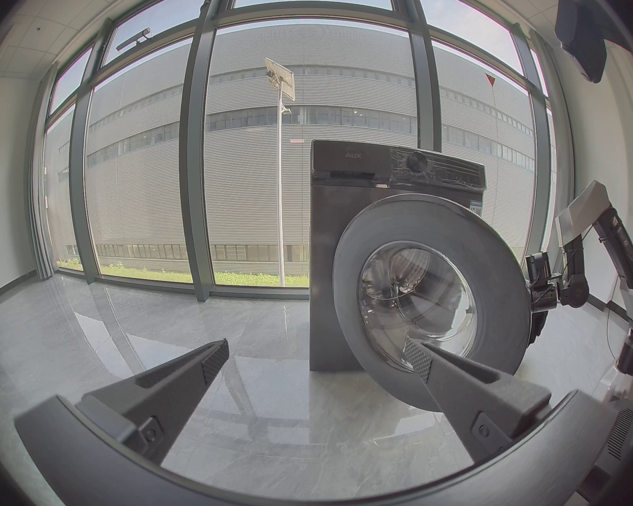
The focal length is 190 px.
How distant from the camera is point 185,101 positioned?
76.8 cm

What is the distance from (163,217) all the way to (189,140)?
1.986 feet

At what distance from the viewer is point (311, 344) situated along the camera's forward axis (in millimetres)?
644

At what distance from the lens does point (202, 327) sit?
3.014 ft

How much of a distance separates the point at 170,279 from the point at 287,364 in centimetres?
120.5

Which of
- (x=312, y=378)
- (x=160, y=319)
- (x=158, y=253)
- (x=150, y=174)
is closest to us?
(x=312, y=378)

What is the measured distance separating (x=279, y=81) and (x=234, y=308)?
56.83 inches

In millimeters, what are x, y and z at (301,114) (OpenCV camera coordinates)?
(-87, -836, 970)

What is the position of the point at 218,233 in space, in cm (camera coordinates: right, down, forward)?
(-66.4, -12.7, 118.3)

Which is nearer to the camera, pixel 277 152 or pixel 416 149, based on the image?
pixel 416 149

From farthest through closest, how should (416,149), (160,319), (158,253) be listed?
(158,253) > (160,319) > (416,149)

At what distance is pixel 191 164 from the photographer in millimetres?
931

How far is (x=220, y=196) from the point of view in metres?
1.111

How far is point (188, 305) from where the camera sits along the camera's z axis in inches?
43.86

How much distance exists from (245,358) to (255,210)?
2.790 ft

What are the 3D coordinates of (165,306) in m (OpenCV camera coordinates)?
(-1.044, 0.376, 1.059)

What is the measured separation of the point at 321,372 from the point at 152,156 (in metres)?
1.714

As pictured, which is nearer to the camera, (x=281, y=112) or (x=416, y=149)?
(x=416, y=149)

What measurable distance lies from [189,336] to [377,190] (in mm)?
1103

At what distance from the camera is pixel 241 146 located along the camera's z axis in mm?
1023

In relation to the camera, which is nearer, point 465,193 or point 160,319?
point 465,193

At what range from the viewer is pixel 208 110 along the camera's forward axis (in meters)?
0.933
